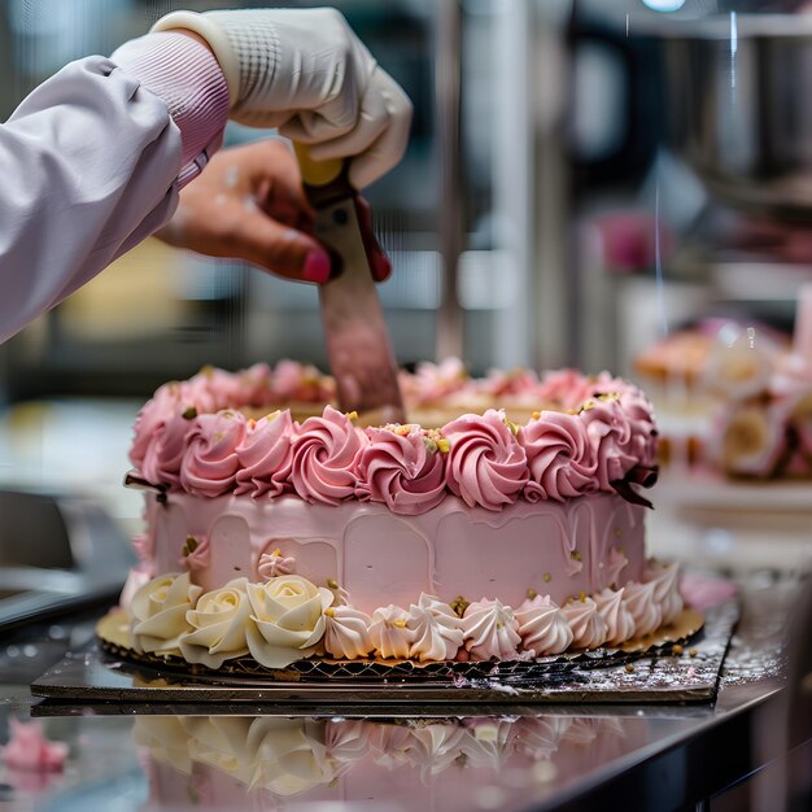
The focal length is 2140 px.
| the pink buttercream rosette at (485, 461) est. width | 37 mm. |
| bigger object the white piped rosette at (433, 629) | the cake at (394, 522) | The cake. |
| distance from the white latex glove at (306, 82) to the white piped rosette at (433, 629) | 262 mm. |
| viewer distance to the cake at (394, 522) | 987 mm. |
